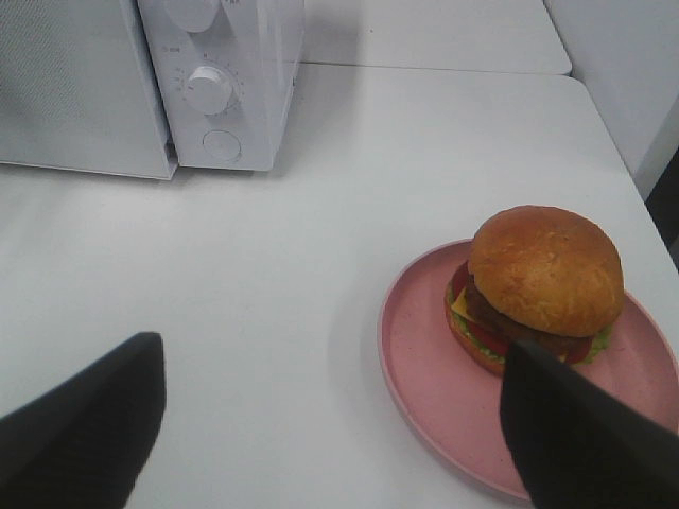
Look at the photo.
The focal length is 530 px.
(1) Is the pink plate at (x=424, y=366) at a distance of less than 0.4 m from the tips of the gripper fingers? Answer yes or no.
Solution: yes
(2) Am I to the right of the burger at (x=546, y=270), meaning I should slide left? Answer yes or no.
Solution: no
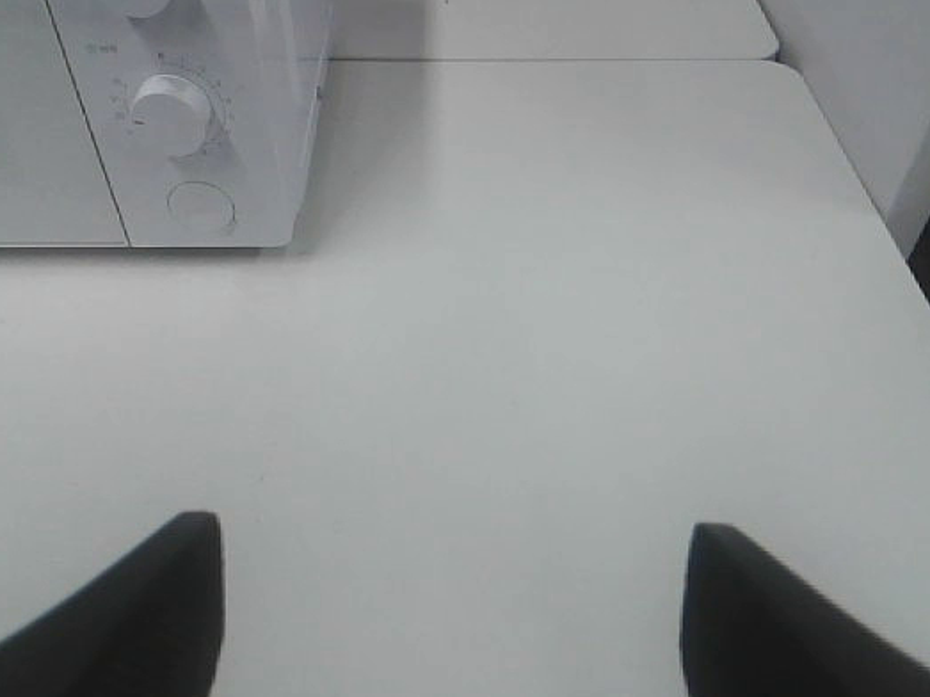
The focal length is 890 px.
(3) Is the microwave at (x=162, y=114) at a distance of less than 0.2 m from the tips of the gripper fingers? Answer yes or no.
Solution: no
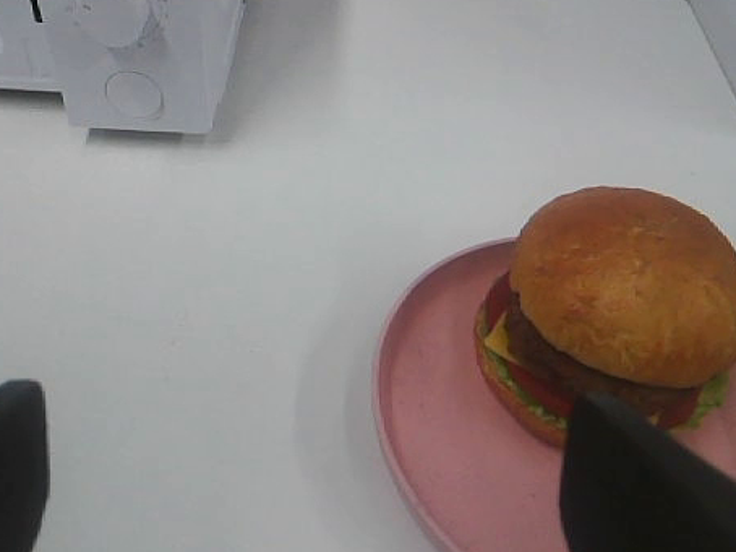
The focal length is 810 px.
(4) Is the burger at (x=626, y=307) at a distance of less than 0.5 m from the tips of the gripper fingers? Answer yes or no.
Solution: yes
